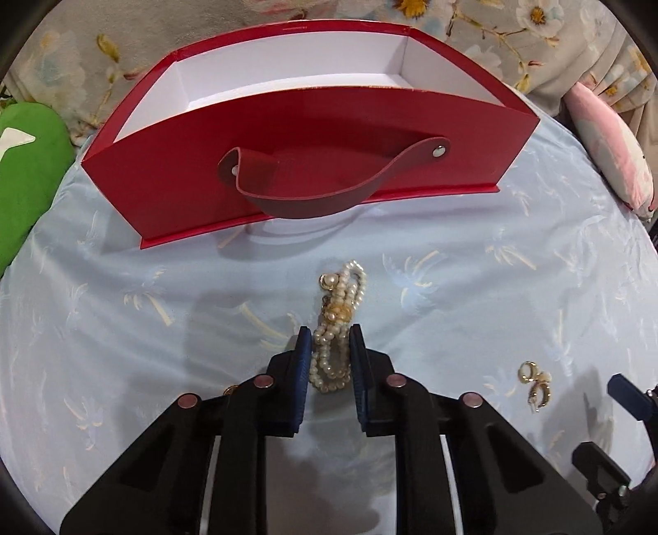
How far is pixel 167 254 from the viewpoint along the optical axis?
0.507ft

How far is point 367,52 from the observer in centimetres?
25.2

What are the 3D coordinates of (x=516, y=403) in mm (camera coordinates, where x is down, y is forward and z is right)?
(82, 104, 112)

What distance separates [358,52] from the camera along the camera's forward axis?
9.91 inches

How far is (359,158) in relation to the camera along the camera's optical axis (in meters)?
0.145

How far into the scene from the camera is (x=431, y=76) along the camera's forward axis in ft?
0.758

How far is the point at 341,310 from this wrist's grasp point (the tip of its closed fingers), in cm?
1.4

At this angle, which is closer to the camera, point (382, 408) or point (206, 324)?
point (382, 408)

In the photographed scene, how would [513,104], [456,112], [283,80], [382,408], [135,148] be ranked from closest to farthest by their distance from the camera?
[382,408] < [135,148] < [456,112] < [513,104] < [283,80]

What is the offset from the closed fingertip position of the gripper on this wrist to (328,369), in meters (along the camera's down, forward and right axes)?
(0.015, -0.015, 0.000)

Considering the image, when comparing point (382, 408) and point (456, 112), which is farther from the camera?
point (456, 112)

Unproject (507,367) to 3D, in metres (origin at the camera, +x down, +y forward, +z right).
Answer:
(0.061, 0.117, 0.108)

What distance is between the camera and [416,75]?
257mm

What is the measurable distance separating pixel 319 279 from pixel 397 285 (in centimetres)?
4.6

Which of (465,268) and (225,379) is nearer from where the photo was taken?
(225,379)

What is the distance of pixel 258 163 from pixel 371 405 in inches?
4.60

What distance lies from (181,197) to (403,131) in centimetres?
14.1

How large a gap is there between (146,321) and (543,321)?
26.8 centimetres

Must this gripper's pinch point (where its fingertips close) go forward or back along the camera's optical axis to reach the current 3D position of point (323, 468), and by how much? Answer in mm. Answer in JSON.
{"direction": "back", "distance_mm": 38}

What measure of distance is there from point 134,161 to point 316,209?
0.352ft

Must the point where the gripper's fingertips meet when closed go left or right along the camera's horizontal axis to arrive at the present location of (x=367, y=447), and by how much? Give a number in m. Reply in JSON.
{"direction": "right", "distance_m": 0.019}

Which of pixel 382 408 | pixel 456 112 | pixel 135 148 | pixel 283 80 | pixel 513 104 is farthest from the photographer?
pixel 283 80

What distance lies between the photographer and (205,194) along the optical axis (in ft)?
0.460

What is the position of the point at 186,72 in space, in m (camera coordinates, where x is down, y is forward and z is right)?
(-0.250, 0.215, -0.183)

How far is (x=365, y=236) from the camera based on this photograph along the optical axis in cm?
16.4

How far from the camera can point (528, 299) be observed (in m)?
0.140

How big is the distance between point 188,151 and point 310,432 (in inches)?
6.08
